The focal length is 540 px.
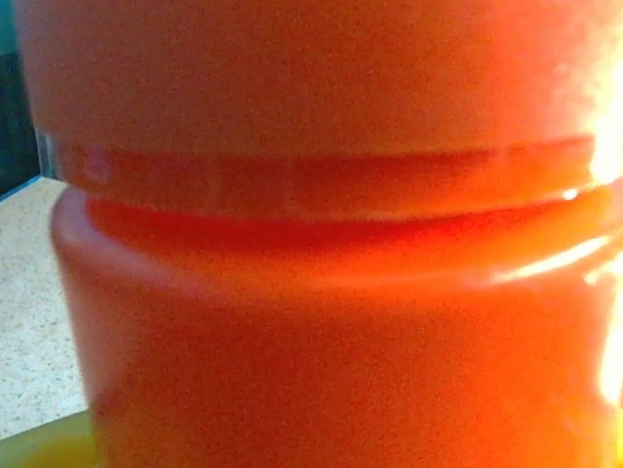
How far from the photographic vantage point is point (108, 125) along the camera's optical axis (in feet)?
0.16

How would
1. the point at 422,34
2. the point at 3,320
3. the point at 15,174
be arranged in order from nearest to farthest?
1. the point at 422,34
2. the point at 3,320
3. the point at 15,174

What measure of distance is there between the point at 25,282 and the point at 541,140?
0.58 m

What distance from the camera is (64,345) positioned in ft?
1.56

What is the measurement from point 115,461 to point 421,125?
46mm

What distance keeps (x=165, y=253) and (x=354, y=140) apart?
0.063ft

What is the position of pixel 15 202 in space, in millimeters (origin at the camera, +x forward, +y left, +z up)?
(667, 352, 39)

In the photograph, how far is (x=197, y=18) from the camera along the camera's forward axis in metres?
0.04

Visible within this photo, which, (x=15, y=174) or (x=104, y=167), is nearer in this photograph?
(x=104, y=167)

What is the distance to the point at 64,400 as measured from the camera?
42.5 cm

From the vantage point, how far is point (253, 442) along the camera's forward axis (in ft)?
0.16

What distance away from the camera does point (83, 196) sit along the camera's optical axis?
5.5 cm

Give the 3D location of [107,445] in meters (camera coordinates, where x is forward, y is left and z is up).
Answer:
(0.058, 0.021, -0.022)

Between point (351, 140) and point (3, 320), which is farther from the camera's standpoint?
point (3, 320)

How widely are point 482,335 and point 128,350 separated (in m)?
0.03

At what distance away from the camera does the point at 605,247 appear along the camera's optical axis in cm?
4.7

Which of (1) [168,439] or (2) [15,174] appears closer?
(1) [168,439]

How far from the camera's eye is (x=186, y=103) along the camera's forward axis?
0.144 feet

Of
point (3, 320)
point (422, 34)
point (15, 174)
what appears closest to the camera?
point (422, 34)

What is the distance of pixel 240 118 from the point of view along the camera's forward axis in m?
0.04

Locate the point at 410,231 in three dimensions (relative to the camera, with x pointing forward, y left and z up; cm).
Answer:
(4.6, -0.8, 0.0)

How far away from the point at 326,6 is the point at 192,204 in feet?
0.07
